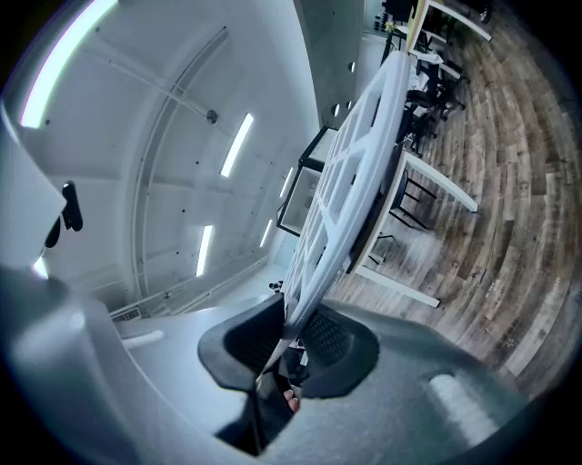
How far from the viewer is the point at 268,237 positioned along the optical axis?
517.7 cm

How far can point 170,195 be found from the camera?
1.740 metres

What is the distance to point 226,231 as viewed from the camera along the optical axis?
11.295ft

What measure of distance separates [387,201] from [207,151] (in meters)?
2.674

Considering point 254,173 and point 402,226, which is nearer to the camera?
point 402,226

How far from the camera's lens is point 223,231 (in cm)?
331.4

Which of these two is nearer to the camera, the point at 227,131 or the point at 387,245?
the point at 387,245

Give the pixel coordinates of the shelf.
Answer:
(356, 191)

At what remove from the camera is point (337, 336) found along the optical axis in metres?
0.062

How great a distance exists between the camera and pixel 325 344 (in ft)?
0.232

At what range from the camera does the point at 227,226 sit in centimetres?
341.0

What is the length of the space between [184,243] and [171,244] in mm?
284

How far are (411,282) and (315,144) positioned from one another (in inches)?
56.09

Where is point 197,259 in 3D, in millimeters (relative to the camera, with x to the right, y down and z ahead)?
(-1660, 555, 2138)

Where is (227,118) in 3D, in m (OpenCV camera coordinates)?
(-1.137, -1.979, 1.945)

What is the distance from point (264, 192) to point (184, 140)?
284.0 cm

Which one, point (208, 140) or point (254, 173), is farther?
point (254, 173)

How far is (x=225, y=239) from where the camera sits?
350.0 cm
